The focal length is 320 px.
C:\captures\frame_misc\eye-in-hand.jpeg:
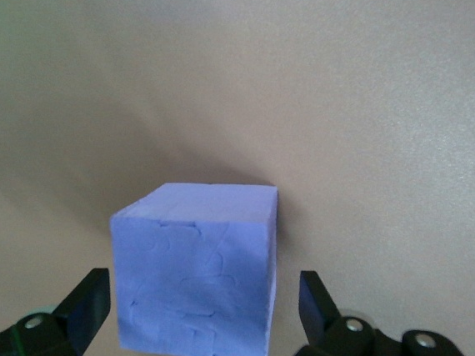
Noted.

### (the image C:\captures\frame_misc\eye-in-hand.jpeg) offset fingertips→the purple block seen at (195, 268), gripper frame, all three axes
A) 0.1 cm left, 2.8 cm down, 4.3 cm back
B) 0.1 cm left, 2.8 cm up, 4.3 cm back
B)

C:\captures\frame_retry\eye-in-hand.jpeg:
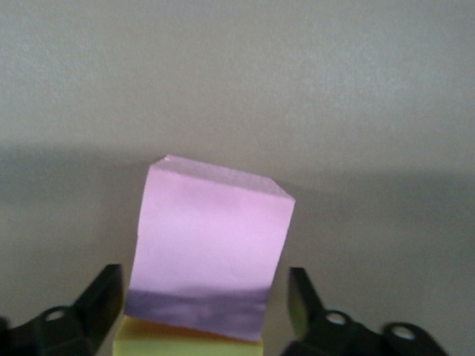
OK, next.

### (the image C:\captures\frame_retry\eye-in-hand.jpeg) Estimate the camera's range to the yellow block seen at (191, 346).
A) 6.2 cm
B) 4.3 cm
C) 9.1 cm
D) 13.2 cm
D)

